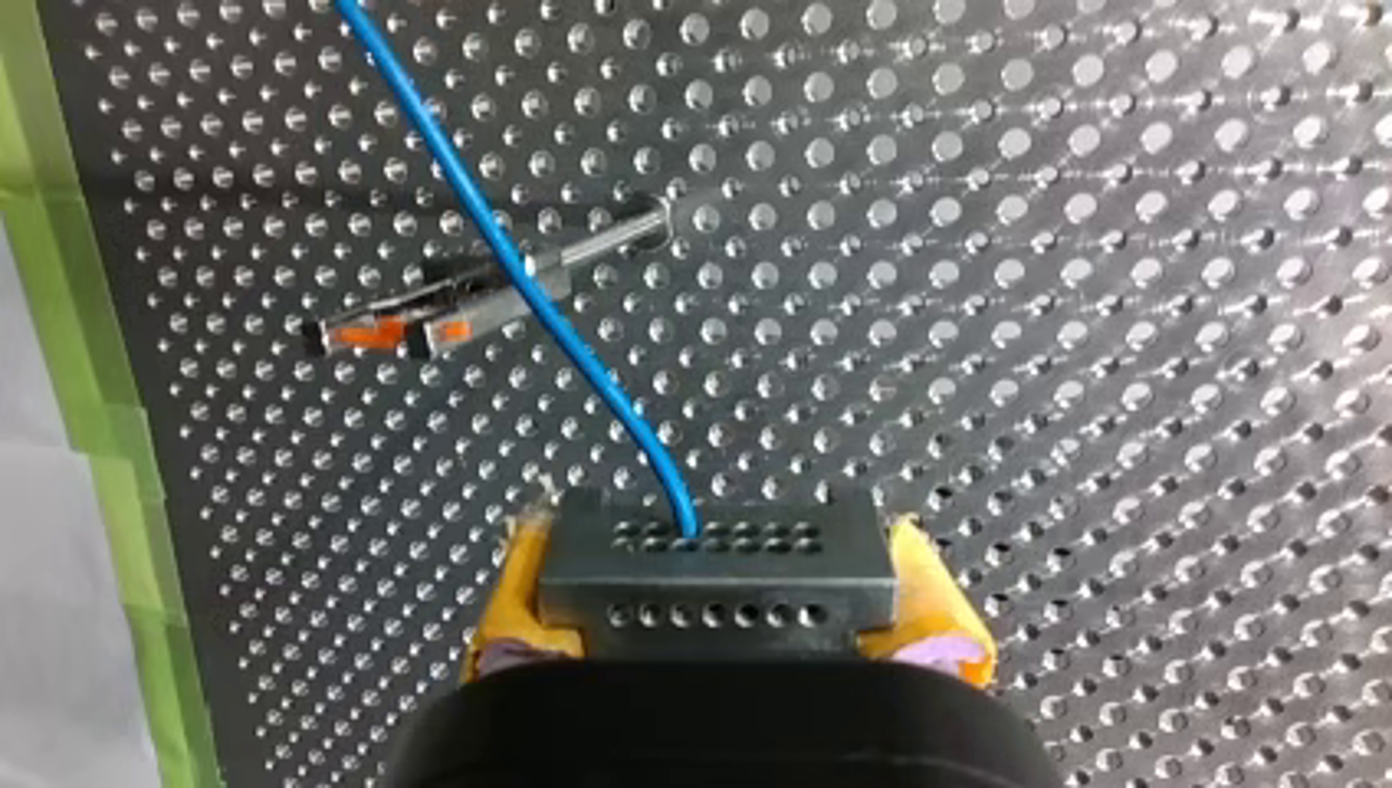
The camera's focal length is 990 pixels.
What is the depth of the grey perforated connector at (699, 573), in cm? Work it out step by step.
Physical size ≈ 4.0 cm
Edges: (539, 575), (890, 571)
Size in pixels = √((890 − 539)² + (575 − 571)²) = 351 px
Distance from the camera = focal length × physical size / size in pixels = 990 × 4.0 / 351 = 11.3 cm
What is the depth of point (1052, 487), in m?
0.336
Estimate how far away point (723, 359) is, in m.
0.355
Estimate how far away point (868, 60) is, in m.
0.308
